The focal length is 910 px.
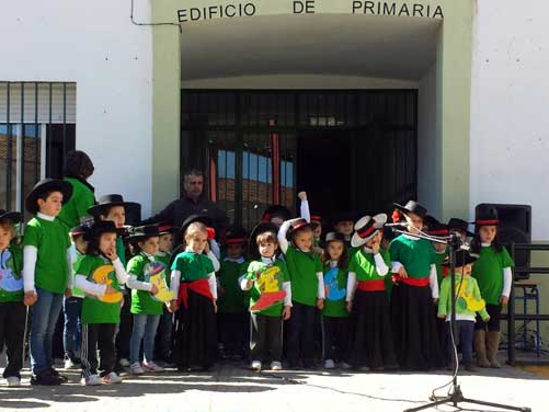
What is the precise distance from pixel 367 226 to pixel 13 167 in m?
4.42

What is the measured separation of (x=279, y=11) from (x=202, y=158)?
3389mm

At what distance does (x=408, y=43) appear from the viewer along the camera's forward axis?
37.0 ft

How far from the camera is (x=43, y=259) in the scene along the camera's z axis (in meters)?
7.44

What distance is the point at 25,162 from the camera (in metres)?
10.5

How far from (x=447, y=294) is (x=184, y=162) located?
529cm

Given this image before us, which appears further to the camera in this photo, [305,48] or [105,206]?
[305,48]

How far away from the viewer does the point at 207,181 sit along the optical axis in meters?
12.6

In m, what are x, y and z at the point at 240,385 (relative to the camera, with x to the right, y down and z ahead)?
(-0.27, 1.43, 7.28)

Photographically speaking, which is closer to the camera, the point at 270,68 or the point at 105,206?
the point at 105,206

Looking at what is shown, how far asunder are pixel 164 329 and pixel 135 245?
102cm

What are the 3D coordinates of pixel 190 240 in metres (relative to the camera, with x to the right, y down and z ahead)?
(-0.79, 0.32, 8.48)

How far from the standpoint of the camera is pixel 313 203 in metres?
13.8

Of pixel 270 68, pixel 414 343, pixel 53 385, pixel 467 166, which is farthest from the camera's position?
pixel 270 68

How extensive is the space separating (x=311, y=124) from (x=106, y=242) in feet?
19.9

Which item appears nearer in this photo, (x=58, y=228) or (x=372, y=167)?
(x=58, y=228)

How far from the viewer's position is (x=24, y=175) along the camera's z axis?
414 inches

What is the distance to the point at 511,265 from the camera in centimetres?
912

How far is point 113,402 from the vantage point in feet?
20.5

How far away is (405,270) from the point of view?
28.7ft

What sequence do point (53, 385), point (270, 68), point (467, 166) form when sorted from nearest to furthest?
point (53, 385) → point (467, 166) → point (270, 68)

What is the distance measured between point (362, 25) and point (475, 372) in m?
4.27

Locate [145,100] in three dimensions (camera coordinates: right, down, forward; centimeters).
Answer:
(-145, -119, 1026)
